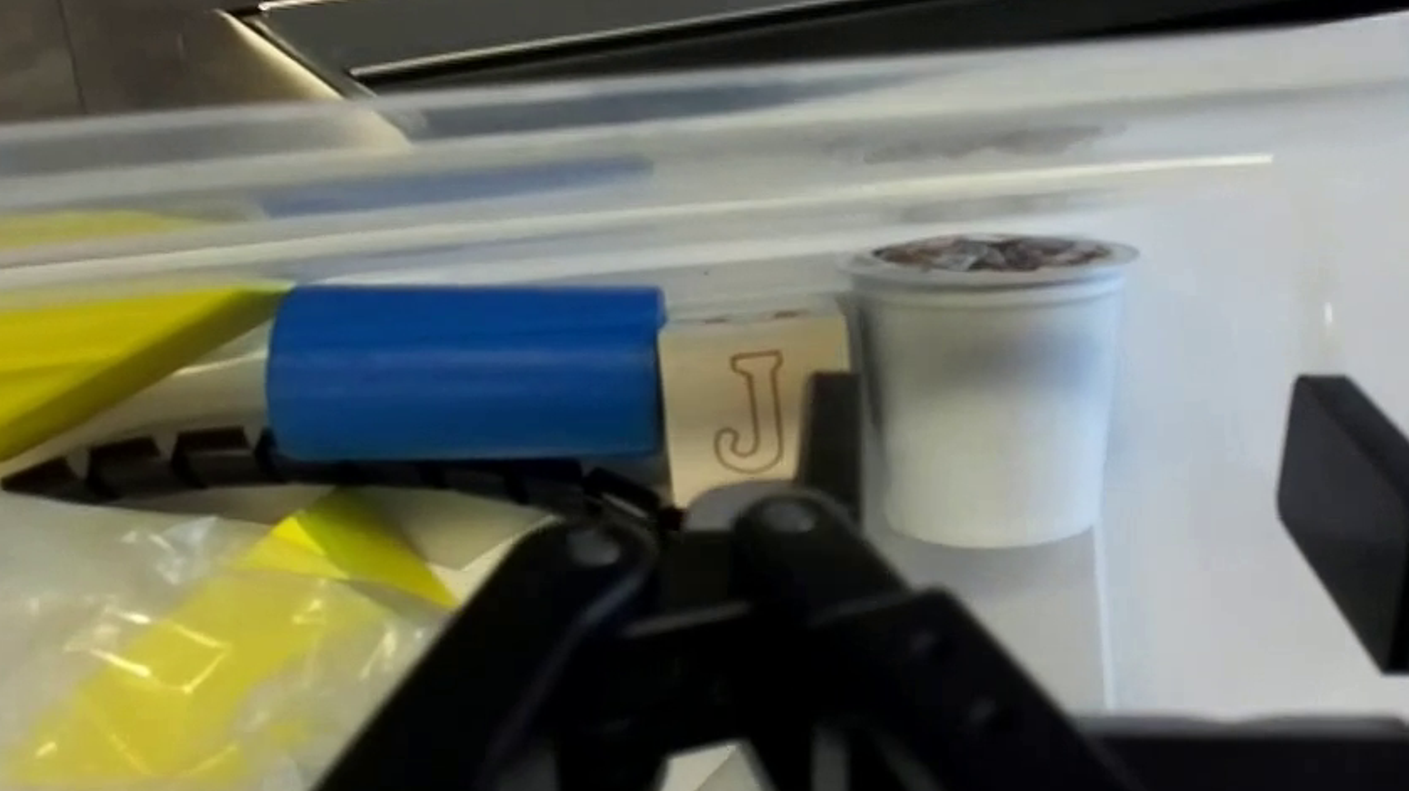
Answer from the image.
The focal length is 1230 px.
Check the length of the blue cylinder. (Unit: millimeters) A rough figure will do. Digits only.
=> 63
How wide does the blue cylinder measure? (Unit: millimeters) A rough figure will do. Digits only.
=> 29
How far does the blue cylinder lie from the point of view of this shot? (Unit: millimeters) A rough figure will do. Digits only.
=> 201
What depth would a depth sensor at the camera report for the wooden block? (Unit: millimeters) A rough figure will do. Digits only.
=> 204
